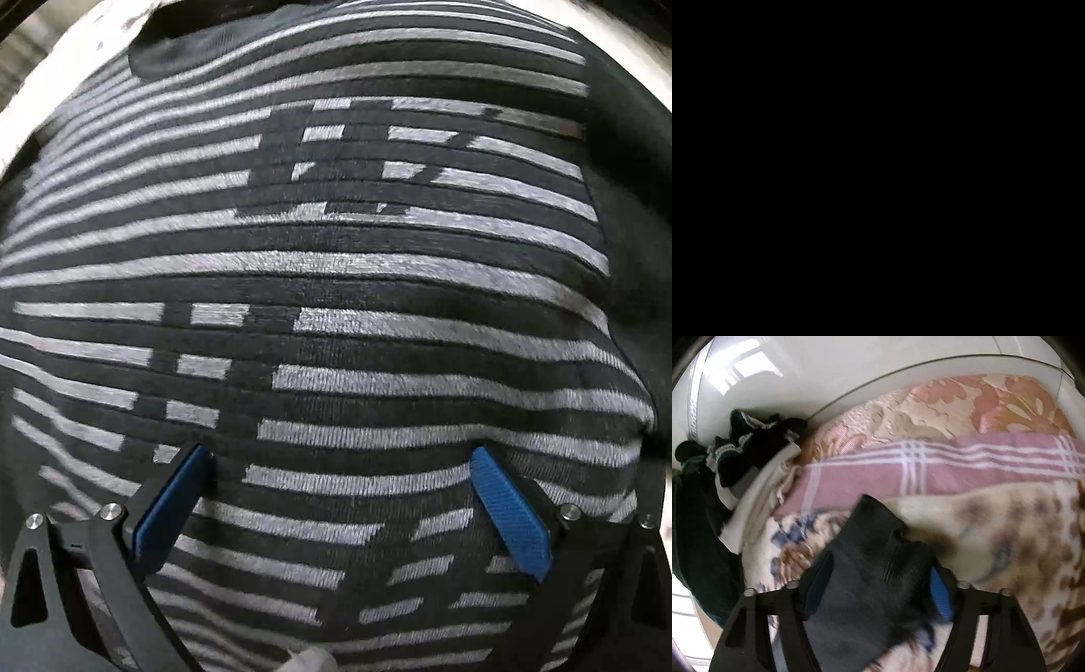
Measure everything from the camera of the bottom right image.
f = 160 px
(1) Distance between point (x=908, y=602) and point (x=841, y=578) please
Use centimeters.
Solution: 5.5cm
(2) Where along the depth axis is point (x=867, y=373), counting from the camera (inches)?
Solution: 7.4in
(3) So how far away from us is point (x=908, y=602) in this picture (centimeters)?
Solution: 9.2cm
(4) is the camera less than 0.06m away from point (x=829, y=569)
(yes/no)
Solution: No
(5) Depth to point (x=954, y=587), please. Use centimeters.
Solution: 6.8cm
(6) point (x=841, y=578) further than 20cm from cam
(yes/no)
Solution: No
